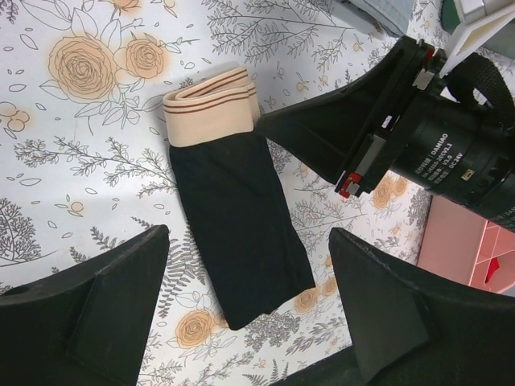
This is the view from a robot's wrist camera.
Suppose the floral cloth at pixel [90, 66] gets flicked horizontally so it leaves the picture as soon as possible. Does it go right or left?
left
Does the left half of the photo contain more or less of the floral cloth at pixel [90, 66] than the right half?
more
